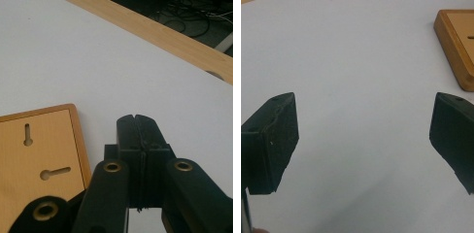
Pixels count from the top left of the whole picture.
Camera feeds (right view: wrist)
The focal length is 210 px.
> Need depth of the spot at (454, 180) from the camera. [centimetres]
I'd say 16.2 cm.
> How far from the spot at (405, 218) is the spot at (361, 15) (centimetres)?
Looks like 26.1 cm.
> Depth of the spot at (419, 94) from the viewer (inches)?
Around 8.4 in.
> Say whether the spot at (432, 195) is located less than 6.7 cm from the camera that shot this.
no
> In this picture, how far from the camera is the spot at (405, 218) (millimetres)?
Its depth is about 145 mm.
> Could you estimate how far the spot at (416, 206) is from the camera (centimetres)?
The depth is 15.0 cm.
